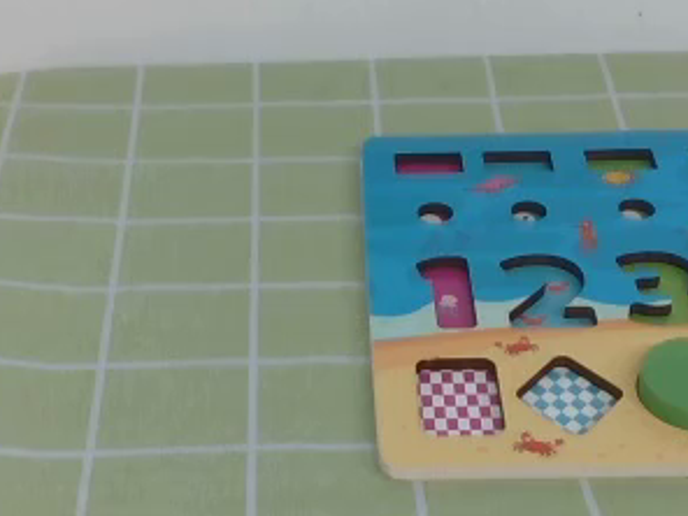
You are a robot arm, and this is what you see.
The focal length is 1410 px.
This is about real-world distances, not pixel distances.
Please compute the straight-line distance between the point at (670, 221) and the point at (591, 84). Roughly is fine. Reply in plain English. Just about 11 cm.
Please compute the straight-line distance between the point at (314, 270) and the point at (287, 177). Roughly is fine. Reply in plain English. Just about 6 cm.
Please compute the straight-line distance between the point at (461, 135) and the point at (70, 310). Roughly is fine. Reply in plain English. Just about 18 cm.
what depth is the point at (591, 84) at
Roughly is fine. Reply in plain English. Its depth is about 60 cm.
Along the viewing direction, how far away is the point at (670, 221)? Roughly is fine. Reply in plain English. Estimated at 51 cm.
